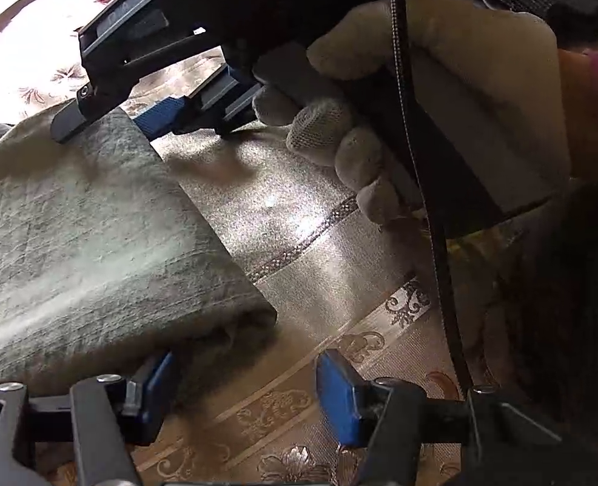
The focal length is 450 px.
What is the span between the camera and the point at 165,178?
0.686 ft

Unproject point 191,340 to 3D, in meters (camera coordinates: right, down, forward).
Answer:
(-0.039, 0.036, 0.161)

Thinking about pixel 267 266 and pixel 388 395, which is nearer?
pixel 388 395

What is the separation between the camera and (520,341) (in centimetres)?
18.0

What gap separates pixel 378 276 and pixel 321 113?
0.070 m

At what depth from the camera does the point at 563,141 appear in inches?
5.40

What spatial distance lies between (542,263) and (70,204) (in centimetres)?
23.7

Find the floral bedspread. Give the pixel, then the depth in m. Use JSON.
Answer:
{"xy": [333, 219], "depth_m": 0.205}

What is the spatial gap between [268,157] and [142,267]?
0.093 m

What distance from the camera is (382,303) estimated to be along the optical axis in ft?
0.590

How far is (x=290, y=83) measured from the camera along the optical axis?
17.7cm

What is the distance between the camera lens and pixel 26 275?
0.598 ft

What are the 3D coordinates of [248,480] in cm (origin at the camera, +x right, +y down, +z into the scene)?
(-1.5, 8.0, 13.7)

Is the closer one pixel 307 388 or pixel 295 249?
pixel 307 388

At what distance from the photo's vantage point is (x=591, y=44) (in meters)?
0.365

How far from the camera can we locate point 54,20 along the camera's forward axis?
0.416 metres

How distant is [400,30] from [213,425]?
14.8 centimetres

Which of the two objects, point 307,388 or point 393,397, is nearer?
point 393,397
